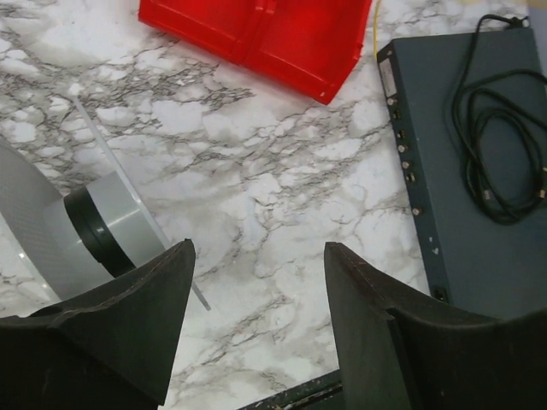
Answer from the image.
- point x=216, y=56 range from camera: 0.414 m
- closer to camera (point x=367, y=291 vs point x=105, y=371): point x=105, y=371
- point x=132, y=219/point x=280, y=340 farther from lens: point x=280, y=340
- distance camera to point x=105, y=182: 0.253 m
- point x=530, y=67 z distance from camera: 0.536 m
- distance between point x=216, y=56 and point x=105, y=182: 0.240 m
